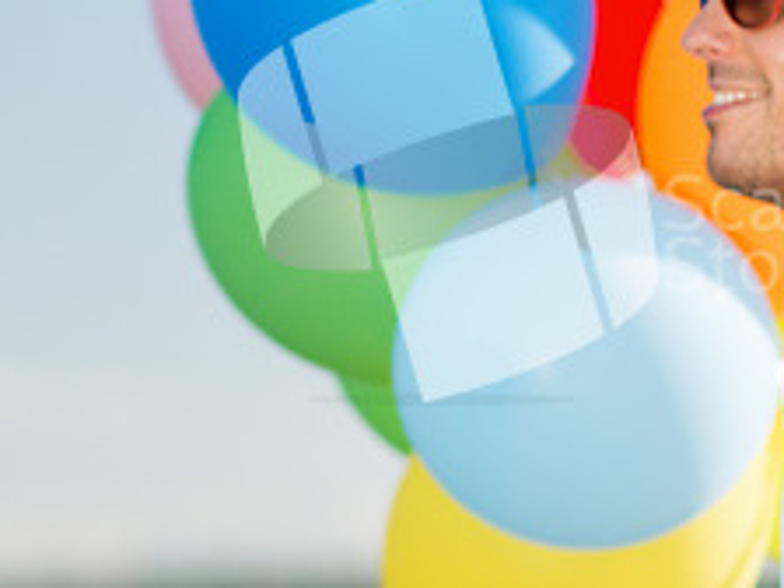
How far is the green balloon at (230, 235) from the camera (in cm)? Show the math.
Edges: (188, 150), (389, 381)
Physical size ≈ 38.0 cm
Size in the image = √((389 − 188)² + (381 − 150)²) = 306 px
Focal length ≈ 2410 px
Depth = focal length × physical size ÷ size in the image = 2410 × 38.0 ÷ 306 = 299.3 cm
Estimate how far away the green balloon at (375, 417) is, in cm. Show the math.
Edges: (340, 379), (408, 455)
Physical size ≈ 13.5 cm
Size in the image = √((408 − 340)² + (455 − 379)²) = 102 px
Depth = focal length × physical size ÷ size in the image = 2410 × 13.5 ÷ 102 = 319.0 cm
